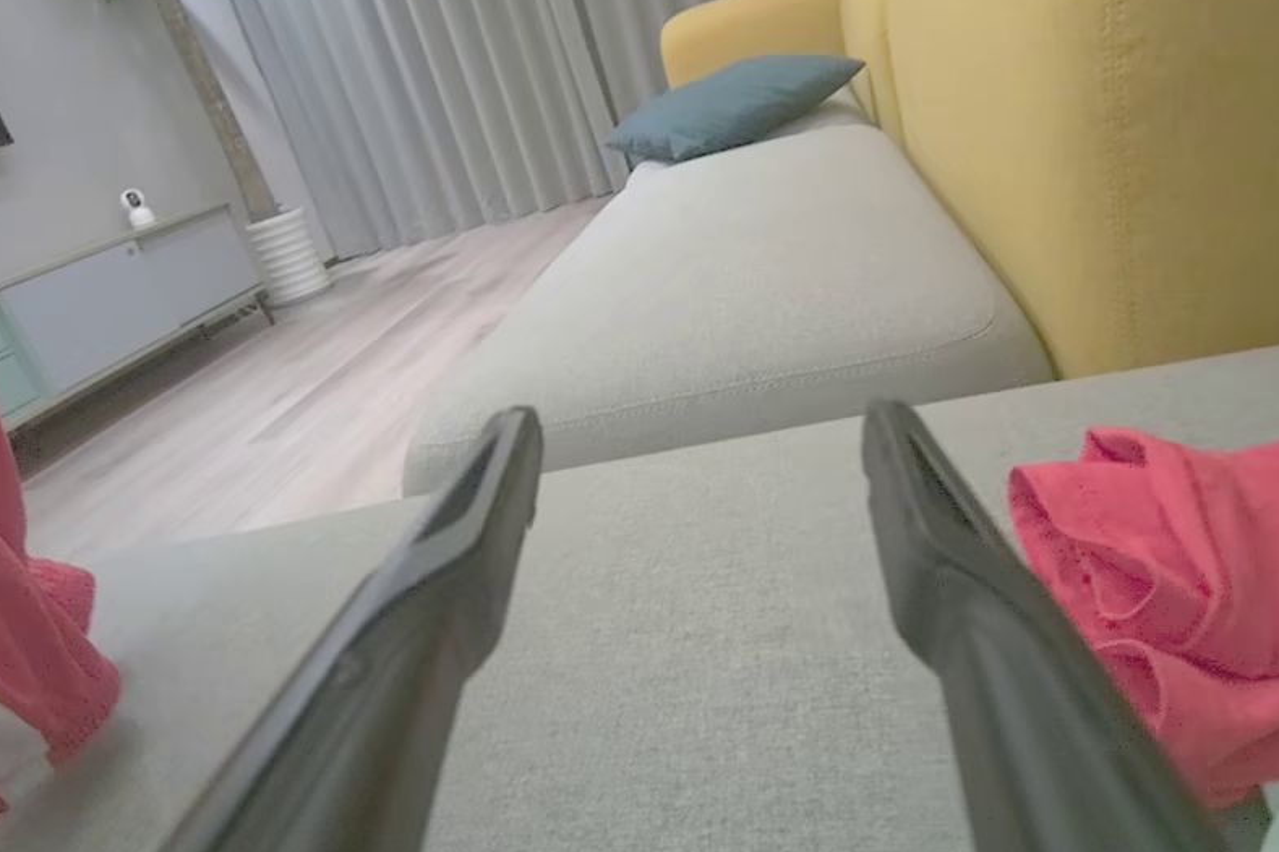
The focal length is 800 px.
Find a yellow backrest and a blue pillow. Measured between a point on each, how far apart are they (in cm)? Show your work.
Yellow backrest: at (1253, 23), depth ≈ 43.0 cm
Blue pillow: at (735, 104), depth ≈ 168.0 cm
Difference across the image ≈ 42.2 cm
Depth difference = 168.0 - 43.0 = 125.0 cm
Total distance = √(difference across the image² + depth difference²) = √(42.2² + 125.0²) = 131.9 cm
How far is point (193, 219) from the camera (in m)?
2.861
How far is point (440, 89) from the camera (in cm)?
382.1
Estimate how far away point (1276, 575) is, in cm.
19.9
